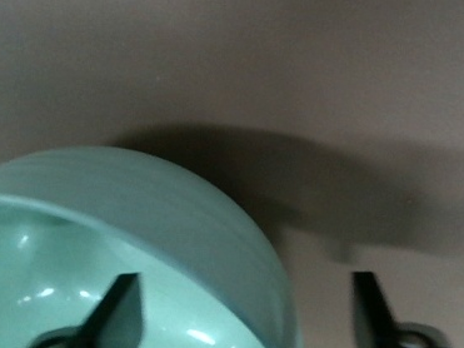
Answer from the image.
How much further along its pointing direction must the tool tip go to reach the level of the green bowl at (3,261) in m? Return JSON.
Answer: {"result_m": 0.019}
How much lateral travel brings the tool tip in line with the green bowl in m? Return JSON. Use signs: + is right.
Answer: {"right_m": -0.094}
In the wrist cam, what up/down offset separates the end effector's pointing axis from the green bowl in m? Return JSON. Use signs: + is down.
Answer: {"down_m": -0.001}
